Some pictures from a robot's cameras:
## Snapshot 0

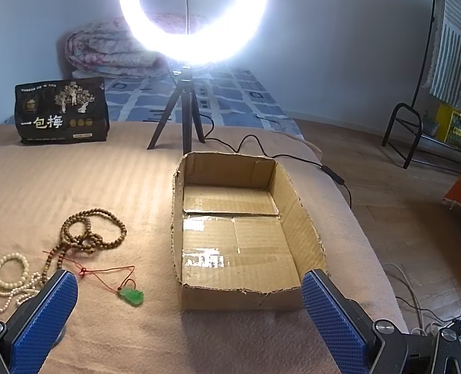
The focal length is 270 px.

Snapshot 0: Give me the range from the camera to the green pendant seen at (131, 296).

27.5cm

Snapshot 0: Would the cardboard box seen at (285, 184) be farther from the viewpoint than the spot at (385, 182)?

no

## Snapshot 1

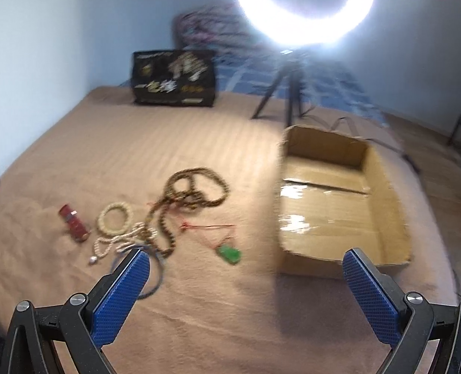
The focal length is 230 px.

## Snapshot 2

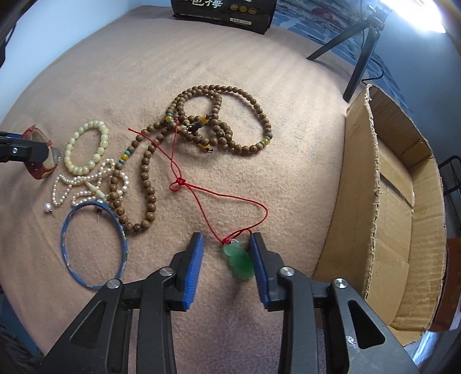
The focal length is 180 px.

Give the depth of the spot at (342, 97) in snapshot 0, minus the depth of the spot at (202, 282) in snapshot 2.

170.0cm

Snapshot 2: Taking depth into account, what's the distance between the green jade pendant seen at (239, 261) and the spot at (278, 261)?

3.6cm

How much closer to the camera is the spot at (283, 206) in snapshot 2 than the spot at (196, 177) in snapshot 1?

24.3cm

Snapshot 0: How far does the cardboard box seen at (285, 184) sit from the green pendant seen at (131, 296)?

28.2cm

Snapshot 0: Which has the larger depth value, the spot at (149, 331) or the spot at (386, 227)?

the spot at (386, 227)

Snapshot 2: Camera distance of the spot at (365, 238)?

7.4cm

